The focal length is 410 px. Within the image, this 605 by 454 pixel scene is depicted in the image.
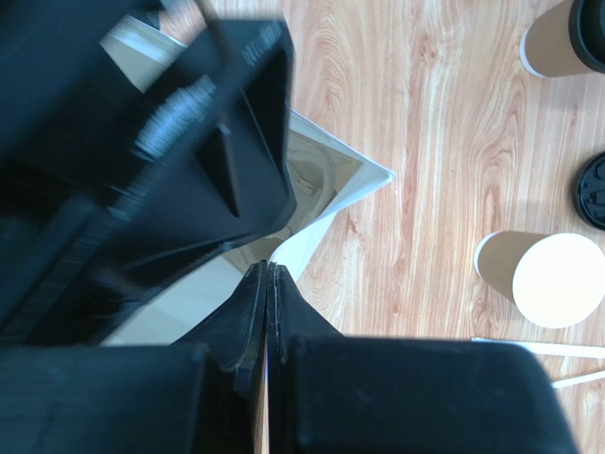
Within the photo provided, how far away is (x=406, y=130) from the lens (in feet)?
1.454

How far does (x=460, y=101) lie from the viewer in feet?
1.464

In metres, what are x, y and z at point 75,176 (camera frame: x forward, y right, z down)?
(0.063, -0.037, -0.008)

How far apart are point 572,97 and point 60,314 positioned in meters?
0.541

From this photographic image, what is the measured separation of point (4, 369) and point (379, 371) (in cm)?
3.1

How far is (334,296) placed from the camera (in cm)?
46.2

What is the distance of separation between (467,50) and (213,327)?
1.478ft

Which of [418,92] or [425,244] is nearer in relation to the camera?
[418,92]

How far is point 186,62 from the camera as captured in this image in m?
0.077

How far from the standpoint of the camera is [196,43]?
80 millimetres

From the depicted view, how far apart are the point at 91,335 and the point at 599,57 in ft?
1.441

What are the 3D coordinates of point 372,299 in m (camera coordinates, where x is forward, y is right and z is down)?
(0.469, 0.077, 0.082)

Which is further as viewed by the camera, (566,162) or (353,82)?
(566,162)

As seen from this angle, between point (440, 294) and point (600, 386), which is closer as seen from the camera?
point (440, 294)

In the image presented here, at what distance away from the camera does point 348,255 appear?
457 mm

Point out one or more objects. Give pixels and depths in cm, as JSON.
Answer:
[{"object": "open tan cup", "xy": [546, 279], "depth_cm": 39.0}]

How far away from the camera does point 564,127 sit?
18.38 inches

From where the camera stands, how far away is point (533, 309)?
39.3 cm
